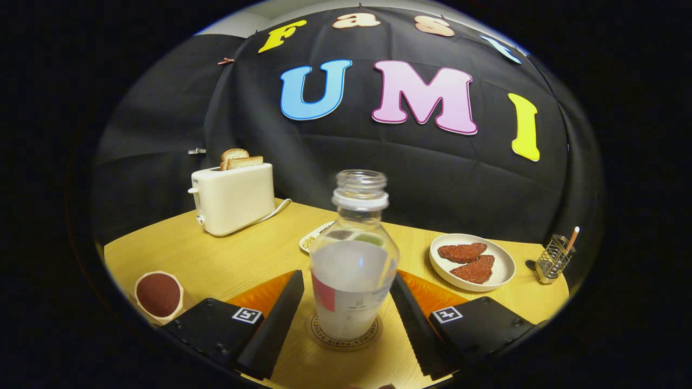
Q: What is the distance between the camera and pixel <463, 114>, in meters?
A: 0.412
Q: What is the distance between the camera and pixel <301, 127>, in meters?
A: 0.587
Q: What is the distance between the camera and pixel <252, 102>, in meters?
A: 0.616
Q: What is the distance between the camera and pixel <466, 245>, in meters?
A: 0.328
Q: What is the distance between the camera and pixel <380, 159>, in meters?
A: 0.540
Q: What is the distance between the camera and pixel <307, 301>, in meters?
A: 0.194
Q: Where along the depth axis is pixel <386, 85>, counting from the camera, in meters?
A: 0.455
